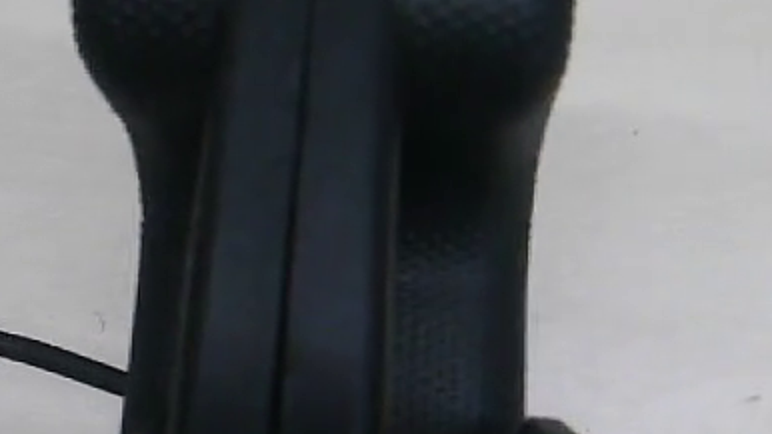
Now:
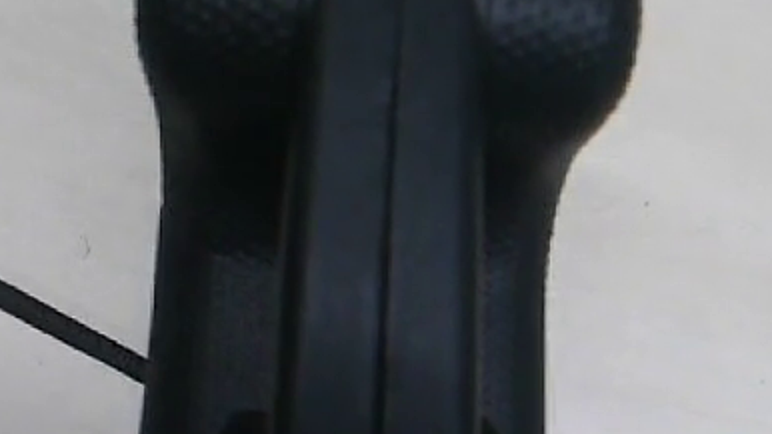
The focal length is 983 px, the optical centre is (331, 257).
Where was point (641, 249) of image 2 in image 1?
[651, 171]
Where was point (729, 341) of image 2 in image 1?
[762, 244]
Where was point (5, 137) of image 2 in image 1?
[3, 204]
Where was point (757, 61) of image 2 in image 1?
out of view
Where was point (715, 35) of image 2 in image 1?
out of view
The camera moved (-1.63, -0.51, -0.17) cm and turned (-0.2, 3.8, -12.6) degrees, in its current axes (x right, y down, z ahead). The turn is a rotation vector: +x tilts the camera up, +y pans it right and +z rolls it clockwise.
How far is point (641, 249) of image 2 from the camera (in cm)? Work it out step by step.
Match in image 1: (651, 171)
Lens distortion: small
With the camera's turn undone = (651, 171) rotated by (0.2, -3.8, 12.6) degrees = (592, 233)
Parallax in x = 592 - 641 = -49 px
Pixels from centre = 592 - 331 = 261 px
Depth = (focal length × move right - pixels from centre × move ahead) / parallax = (983 × (-1.63) - 261 × (-0.17)) / (-49) = (-1602.29 - (-44.37)) / (-49) = -1557.92 / (-49) = 31.8 cm
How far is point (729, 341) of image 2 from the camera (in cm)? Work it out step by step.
Match in image 1: (762, 244)
Lens distortion: small
With the camera's turn undone = (762, 244) rotated by (0.2, -3.8, 12.6) degrees = (680, 326)
Parallax in x = 680 - 729 = -49 px
Pixels from centre = 680 - 331 = 349 px
Depth = (focal length × move right - pixels from centre × move ahead) / parallax = (983 × (-1.63) - 349 × (-0.17)) / (-49) = (-1602.29 - (-59.33)) / (-49) = -1542.96 / (-49) = 31.5 cm
